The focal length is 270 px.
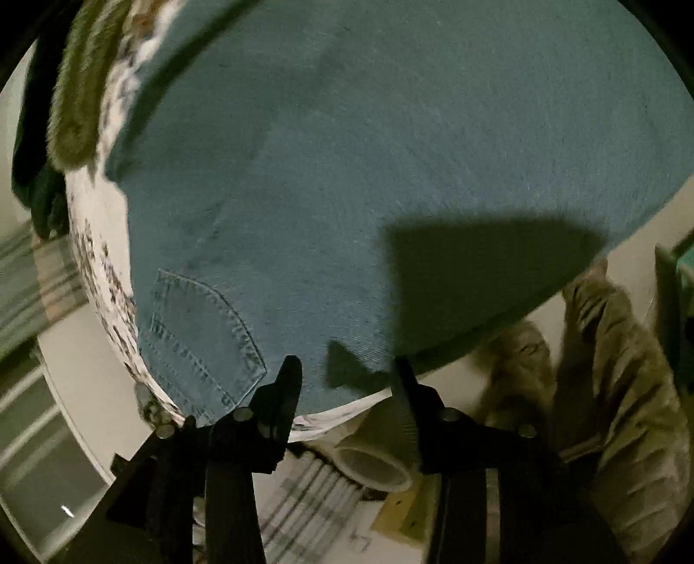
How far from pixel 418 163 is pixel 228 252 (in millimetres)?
127

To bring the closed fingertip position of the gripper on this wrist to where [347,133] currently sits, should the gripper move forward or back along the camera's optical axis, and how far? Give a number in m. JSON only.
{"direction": "back", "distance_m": 0.025}

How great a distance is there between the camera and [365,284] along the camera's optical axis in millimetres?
127

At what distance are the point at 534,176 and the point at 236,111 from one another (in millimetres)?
158

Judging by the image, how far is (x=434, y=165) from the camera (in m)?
0.10

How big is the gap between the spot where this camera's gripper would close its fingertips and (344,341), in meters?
0.02

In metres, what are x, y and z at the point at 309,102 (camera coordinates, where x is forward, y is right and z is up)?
(0.104, -0.018, 0.093)

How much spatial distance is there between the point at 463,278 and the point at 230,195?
0.14 metres

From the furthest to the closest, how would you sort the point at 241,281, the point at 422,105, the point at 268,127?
1. the point at 241,281
2. the point at 268,127
3. the point at 422,105

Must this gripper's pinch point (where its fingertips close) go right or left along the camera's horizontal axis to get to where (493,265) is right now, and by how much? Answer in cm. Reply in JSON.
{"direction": "right", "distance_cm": 6.1}

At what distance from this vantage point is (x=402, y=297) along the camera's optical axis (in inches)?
4.79

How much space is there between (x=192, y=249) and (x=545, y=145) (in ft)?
0.74

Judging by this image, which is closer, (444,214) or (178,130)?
(444,214)

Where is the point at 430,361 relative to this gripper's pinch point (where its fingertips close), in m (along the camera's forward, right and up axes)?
(-0.006, 0.041, 0.004)

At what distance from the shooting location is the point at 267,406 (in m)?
0.09

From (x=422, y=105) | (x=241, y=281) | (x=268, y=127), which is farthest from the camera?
(x=241, y=281)

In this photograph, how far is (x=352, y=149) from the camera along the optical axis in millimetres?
106

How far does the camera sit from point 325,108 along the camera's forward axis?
0.10 metres

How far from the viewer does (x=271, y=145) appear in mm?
121

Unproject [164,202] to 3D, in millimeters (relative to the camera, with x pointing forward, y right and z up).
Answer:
(176, -152, 77)

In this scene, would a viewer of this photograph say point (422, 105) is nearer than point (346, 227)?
Yes

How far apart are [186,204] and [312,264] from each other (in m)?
0.12

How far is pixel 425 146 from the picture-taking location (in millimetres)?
93

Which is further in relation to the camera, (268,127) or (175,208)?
(175,208)

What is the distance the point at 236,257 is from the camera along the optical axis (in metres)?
0.16

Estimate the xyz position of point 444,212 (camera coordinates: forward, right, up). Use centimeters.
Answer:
(10.1, 4.1, 3.4)

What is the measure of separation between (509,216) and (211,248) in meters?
0.18
